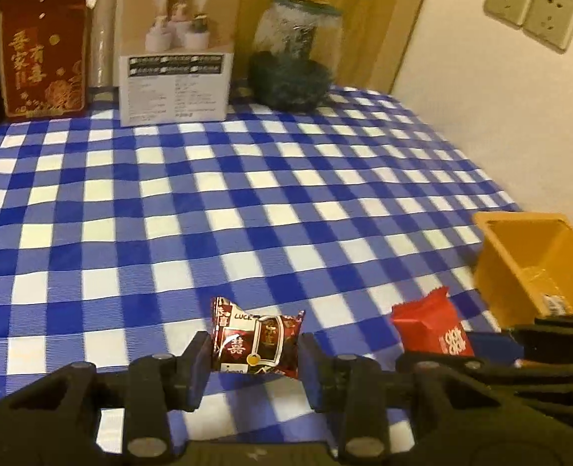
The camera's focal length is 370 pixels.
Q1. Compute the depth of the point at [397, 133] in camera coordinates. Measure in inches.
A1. Roughly 21.9 in.

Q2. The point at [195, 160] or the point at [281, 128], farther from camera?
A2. The point at [281, 128].

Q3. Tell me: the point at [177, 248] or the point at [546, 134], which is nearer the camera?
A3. The point at [177, 248].

